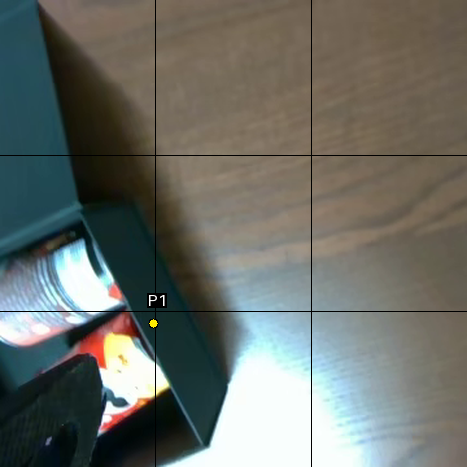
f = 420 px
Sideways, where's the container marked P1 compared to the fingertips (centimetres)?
9.1 left
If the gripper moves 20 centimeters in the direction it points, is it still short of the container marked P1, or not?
no
